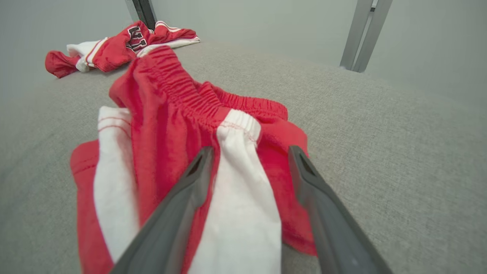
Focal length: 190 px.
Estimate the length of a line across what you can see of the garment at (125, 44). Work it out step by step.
Real span ≈ 27.8 cm
Edge pixels: (47, 70), (178, 28)
Span in the image = sqrt((178 - 47)^2 + (70 - 28)^2) = 138 px
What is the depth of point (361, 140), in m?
0.183
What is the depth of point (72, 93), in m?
0.304
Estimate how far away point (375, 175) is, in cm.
15.5
